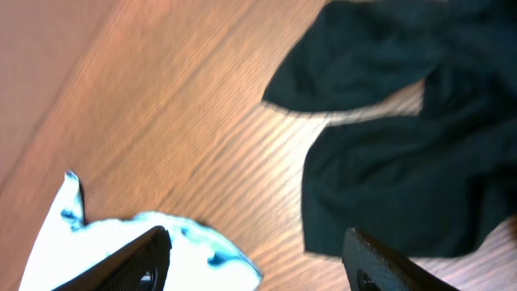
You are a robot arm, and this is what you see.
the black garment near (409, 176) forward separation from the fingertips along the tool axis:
9.7 centimetres
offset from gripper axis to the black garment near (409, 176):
right: 11.5 centimetres, down: 3.2 centimetres
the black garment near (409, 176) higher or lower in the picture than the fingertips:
higher
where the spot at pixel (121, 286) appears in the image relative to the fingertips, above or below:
below
